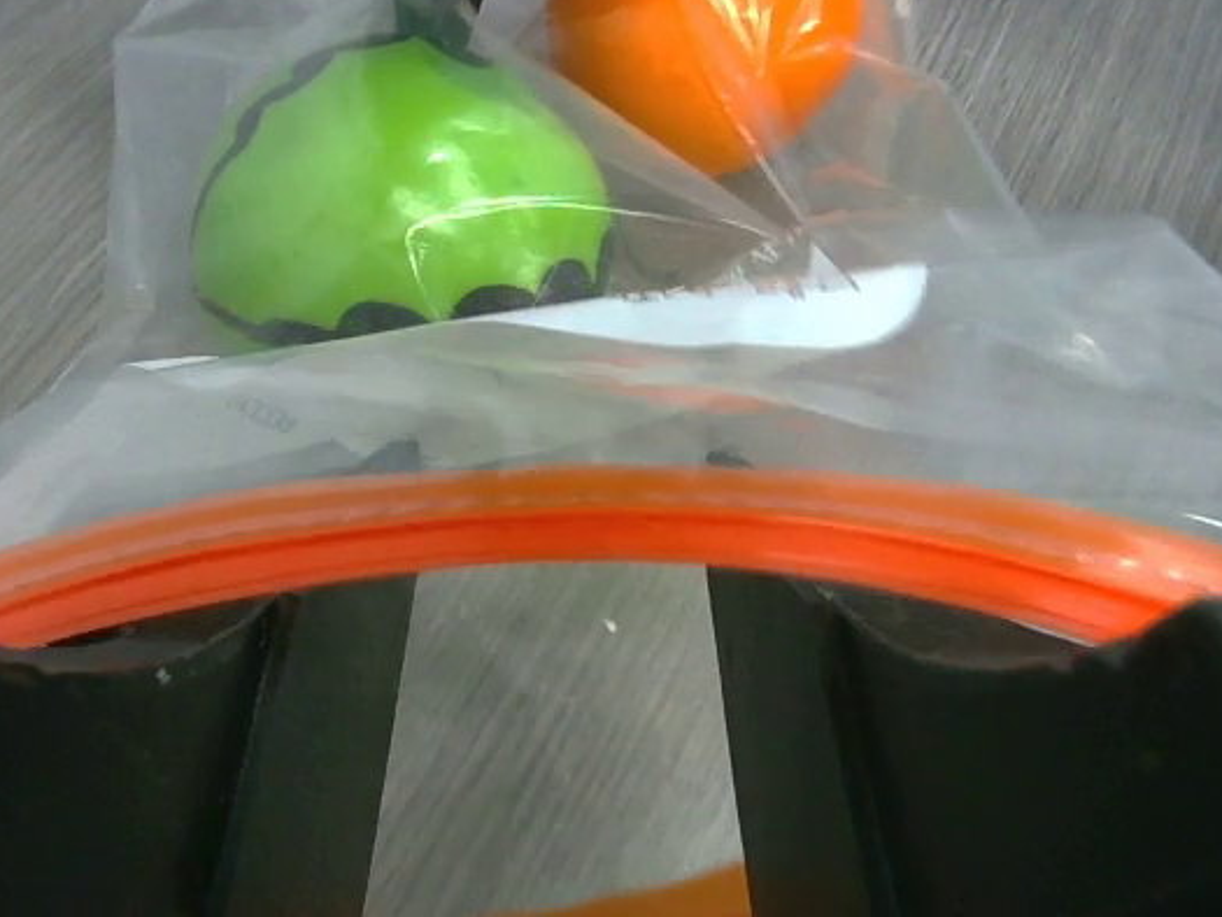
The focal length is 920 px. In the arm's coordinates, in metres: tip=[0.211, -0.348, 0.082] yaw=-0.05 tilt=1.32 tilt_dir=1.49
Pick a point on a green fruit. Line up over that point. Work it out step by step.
Green fruit: at (394, 189)
Spot straight below the gripper: (521, 559)
Offset right in the image ≈ -0.030 m
Offset up in the image ≈ 0.043 m
Image right, in the arm's axes = (cos(yaw), sin(yaw)) = (cos(-0.05), sin(-0.05)) = (0.999, -0.050)
Image up, in the arm's axes = (-sin(yaw), cos(yaw)) = (0.050, 0.999)
Move = offset right * image right + offset up * image up = -0.030 * (0.999, -0.050) + 0.043 * (0.050, 0.999) = (-0.028, 0.044) m
Goal = tip + move = (0.211, -0.348) + (-0.028, 0.044) = (0.183, -0.304) m
Distance to move = sqrt((-0.028)^2 + 0.044^2) = 0.052 m
Already lined up (within 0.02 m)? 0.052 >= 0.02, so no
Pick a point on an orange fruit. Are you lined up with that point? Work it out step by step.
Orange fruit: at (704, 8)
Spot straight below the gripper: (521, 559)
Offset right in the image ≈ 0.029 m
Offset up in the image ≈ 0.104 m
Image right, in the arm's axes = (cos(yaw), sin(yaw)) = (cos(-0.05), sin(-0.05)) = (0.999, -0.050)
Image up, in the arm's axes = (-sin(yaw), cos(yaw)) = (0.050, 0.999)
Move = offset right * image right + offset up * image up = 0.029 * (0.999, -0.050) + 0.104 * (0.050, 0.999) = (0.034, 0.102) m
Goal = tip + move = (0.211, -0.348) + (0.034, 0.102) = (0.245, -0.246) m
Distance to move = sqrt(0.034^2 + 0.102^2) = 0.108 m
Lined up (within 0.02 m)? 0.108 >= 0.02, so no
